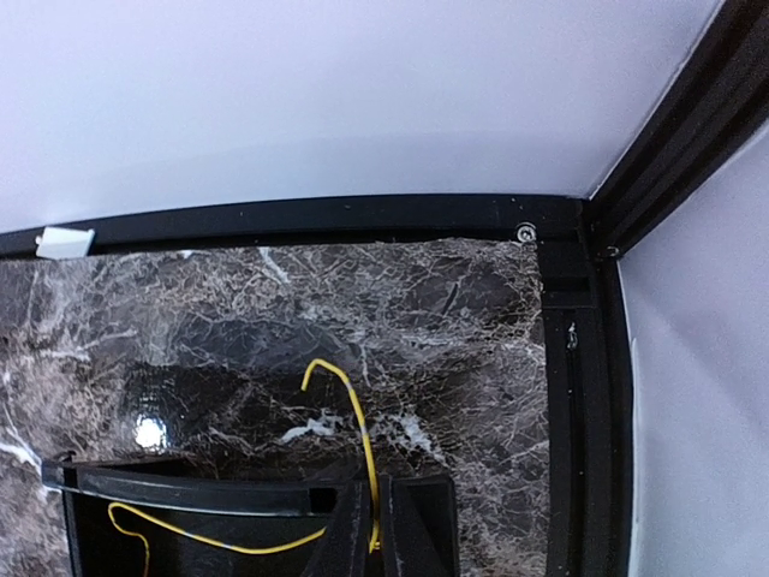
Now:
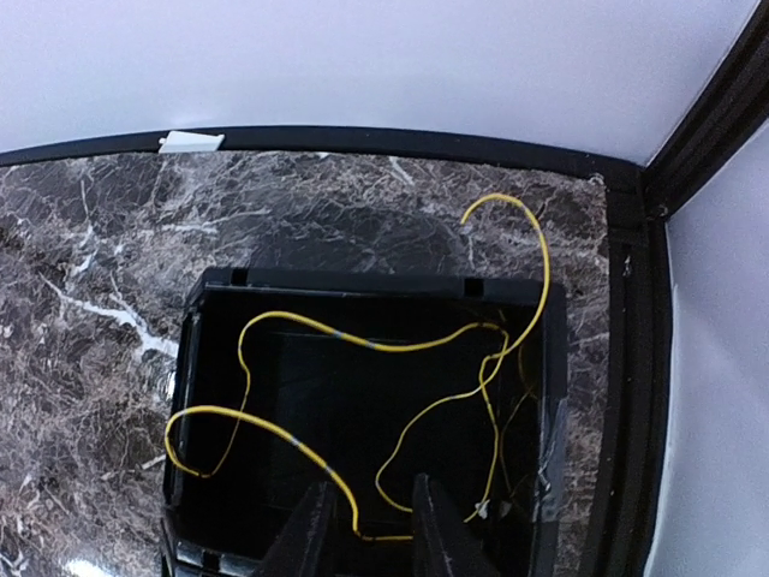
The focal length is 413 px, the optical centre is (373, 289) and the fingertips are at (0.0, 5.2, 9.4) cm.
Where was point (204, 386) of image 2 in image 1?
[92, 563]
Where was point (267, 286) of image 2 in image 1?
[95, 492]
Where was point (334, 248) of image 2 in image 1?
[206, 375]
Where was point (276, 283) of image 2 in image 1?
[104, 488]
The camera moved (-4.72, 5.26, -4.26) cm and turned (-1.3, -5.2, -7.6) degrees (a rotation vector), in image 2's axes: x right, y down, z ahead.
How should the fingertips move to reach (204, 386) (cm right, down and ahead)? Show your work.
Match in image 1: (92, 563)
Lens distortion: too large to triangulate
Depth ≈ 19.0 cm
Right of the camera ≈ -8.4 cm
Down from the camera ≈ 4.8 cm
From the fingertips = (right, down, depth) - fingertips = (-8.4, 4.8, 19.0) - (0.0, 5.2, 9.4) = (-8.4, -0.4, 9.6) cm
Between the fingers? no
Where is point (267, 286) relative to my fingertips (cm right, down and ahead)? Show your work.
Match in image 1: (95, 492)
Lens distortion: too large to triangulate
Depth ≈ 15.3 cm
Right of the camera = (x - centre x) · depth / focal length = (267 - 373) · 15.3 / 413 = -3.9 cm
Down from the camera = (y - centre y) · depth / focal length = (286 - 289) · 15.3 / 413 = -0.1 cm
From the fingertips = (right, down, depth) - fingertips = (-3.9, -0.1, 15.3) - (0.0, 5.2, 9.4) = (-3.9, -5.3, 5.9) cm
Between the fingers? no
